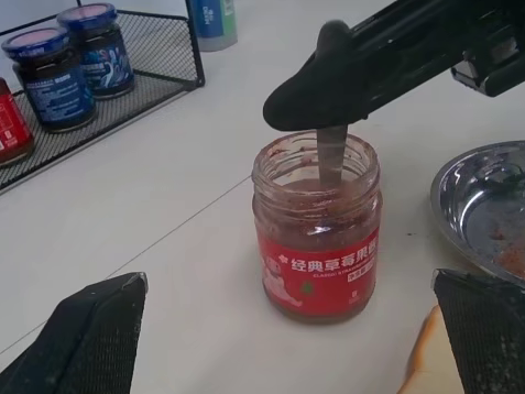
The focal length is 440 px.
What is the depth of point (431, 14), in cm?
13.9
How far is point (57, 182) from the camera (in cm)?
35.1
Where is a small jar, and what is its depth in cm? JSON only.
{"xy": [317, 232], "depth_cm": 17.3}
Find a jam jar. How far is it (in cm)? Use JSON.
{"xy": [46, 67], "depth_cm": 37.9}
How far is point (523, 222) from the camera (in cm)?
24.6
